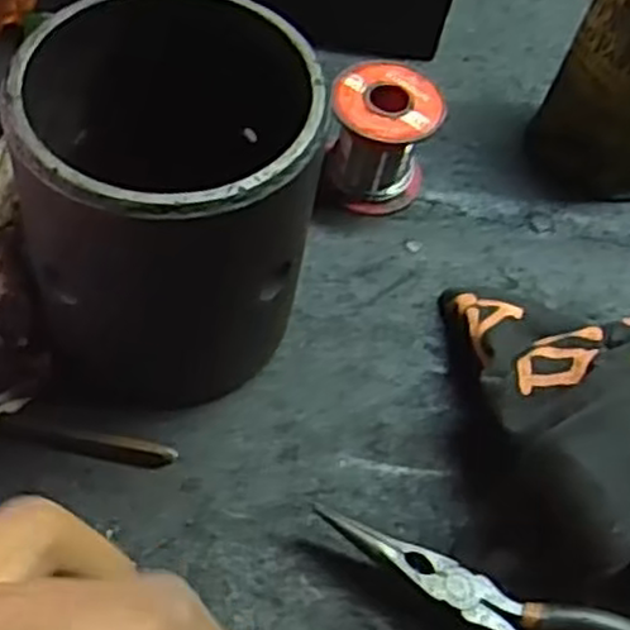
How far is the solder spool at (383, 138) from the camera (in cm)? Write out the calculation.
Edge pixels: (383, 61), (383, 215)
Actual span: about 7.5 cm
Apparent span = 215 - 61 = 154 px
Focal length: about 880 px
Distance = focal length * actual span / apparent span = 880 * 7.5 / 154 = 42.9 cm
